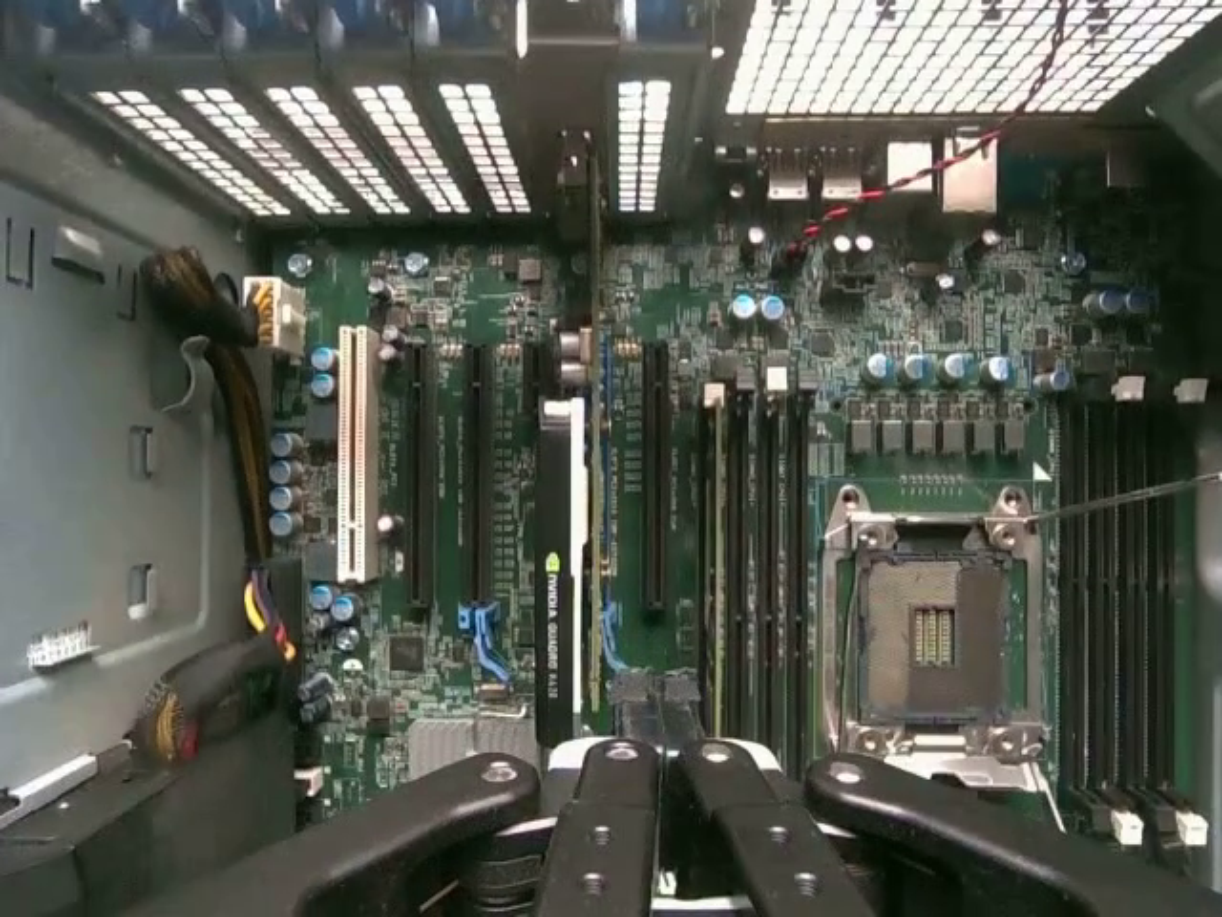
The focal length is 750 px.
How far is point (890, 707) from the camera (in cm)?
25.5
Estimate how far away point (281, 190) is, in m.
0.23
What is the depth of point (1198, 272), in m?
0.26
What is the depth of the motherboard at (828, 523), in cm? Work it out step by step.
Physical span ≈ 30.2 cm
Opposite edges: (302, 556), (1173, 502)
Span in pixels = sqrt((1173 - 302)^2 + (556 - 502)^2) = 873 px
Distance from the camera = focal length * physical span / span in pixels = 750 * 30.2 / 873 = 25.9 cm
